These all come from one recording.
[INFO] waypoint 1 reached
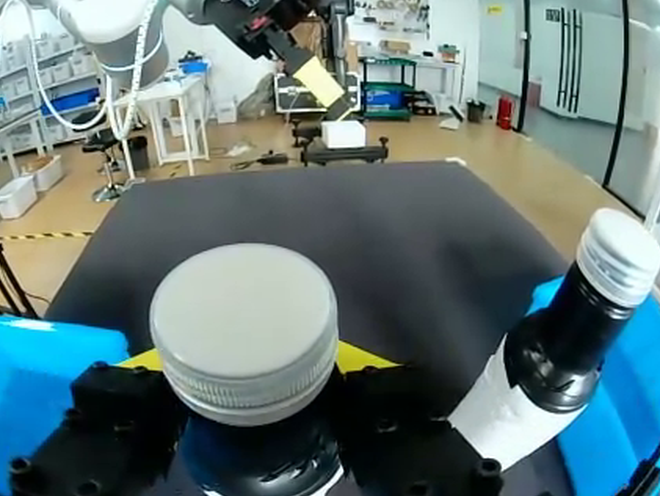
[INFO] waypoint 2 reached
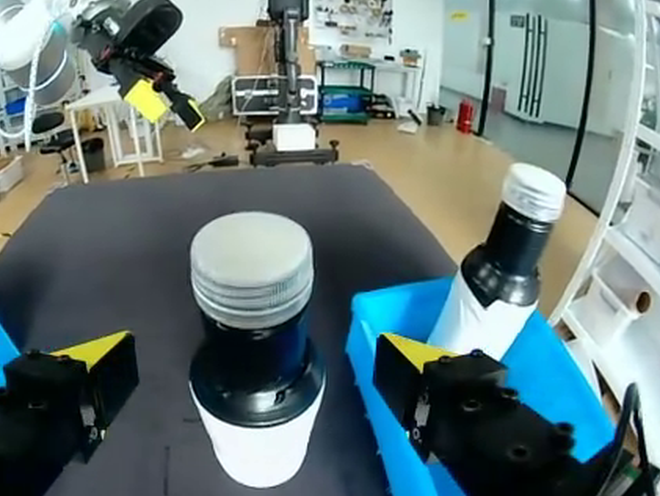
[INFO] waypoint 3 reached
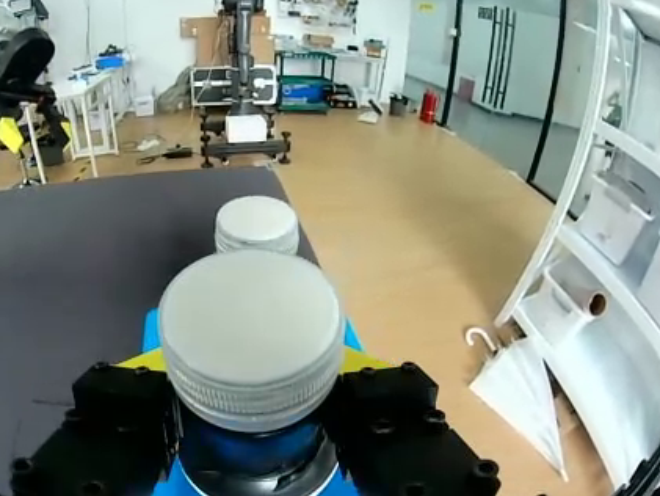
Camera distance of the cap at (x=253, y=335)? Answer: It's roughly 71 mm from the lens.
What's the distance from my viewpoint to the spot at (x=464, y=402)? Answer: Roughly 1117 mm from the viewpoint.
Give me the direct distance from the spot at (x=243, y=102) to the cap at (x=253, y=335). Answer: It comes to 2546 mm.
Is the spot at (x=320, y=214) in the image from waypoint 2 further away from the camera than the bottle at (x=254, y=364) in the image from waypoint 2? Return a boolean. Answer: True
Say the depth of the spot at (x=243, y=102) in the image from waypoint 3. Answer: That's 2277 mm.
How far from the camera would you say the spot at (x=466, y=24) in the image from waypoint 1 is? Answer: The depth is 3610 mm.
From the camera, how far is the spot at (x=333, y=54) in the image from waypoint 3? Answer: Close to 3633 mm.
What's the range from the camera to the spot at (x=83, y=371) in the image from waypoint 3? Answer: It's 253 mm away.
